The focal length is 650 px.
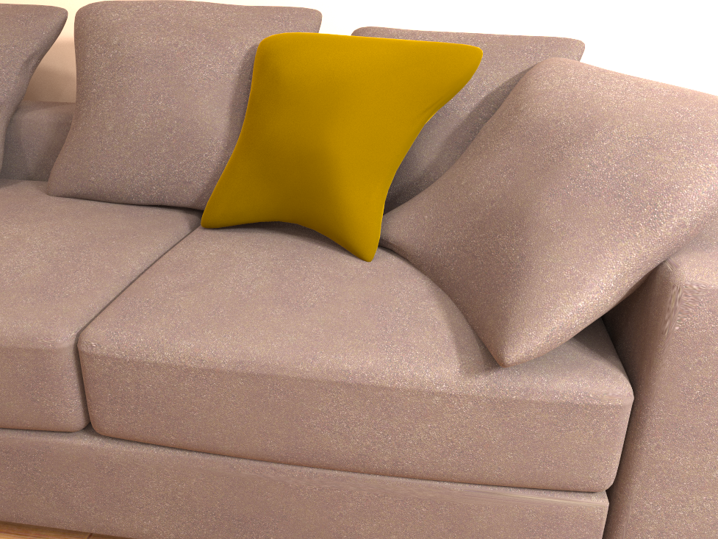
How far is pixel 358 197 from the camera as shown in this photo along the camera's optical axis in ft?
4.86

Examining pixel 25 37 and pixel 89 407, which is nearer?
pixel 89 407

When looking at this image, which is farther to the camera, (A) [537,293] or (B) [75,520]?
(B) [75,520]

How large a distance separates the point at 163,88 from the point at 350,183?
0.67 m

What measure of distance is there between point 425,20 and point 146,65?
3.25 feet

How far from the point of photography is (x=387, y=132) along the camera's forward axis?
1.49 m

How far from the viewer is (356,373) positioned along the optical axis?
45.4 inches

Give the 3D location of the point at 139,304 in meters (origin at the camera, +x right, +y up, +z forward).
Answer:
(-0.44, -0.07, 1.31)

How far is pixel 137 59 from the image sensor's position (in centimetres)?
181

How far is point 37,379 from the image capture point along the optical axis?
49.5 inches

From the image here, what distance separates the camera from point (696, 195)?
104 centimetres

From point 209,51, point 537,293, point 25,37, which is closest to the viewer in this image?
point 537,293

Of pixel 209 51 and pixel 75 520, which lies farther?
pixel 209 51

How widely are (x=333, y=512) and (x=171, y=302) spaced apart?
1.74ft

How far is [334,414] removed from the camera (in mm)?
1185

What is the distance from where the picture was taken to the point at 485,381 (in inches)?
44.5

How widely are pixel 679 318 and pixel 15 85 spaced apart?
2.01m

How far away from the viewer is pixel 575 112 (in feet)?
4.15

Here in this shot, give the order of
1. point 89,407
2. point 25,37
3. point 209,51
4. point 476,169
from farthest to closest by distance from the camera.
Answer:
point 25,37 > point 209,51 > point 476,169 > point 89,407

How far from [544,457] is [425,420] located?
22 cm

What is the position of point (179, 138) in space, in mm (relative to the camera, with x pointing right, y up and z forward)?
(-491, 358, 1777)

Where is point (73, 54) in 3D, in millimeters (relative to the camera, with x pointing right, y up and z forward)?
(-1095, 822, 2481)

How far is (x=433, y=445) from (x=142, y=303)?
641mm
